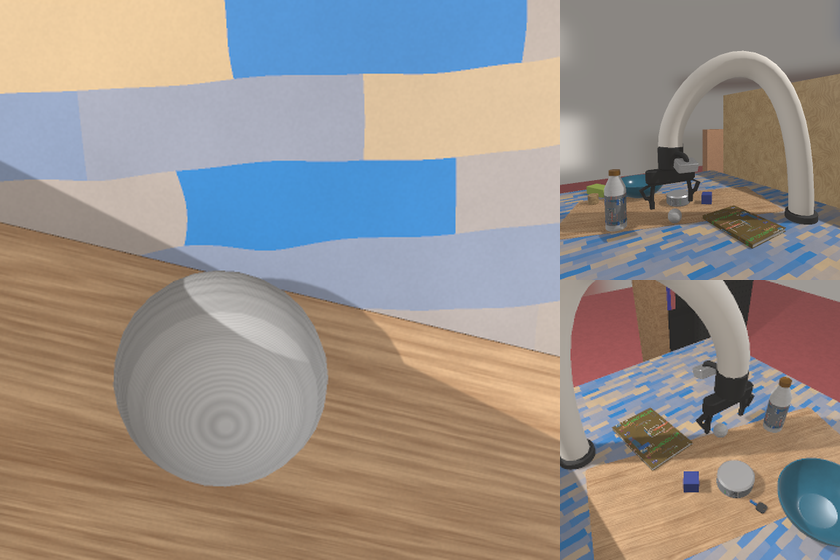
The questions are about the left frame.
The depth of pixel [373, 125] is 165mm.
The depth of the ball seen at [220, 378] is 135mm.
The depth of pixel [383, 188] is 169mm.
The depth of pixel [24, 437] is 176mm.
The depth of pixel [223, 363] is 135mm.
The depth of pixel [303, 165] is 166mm.
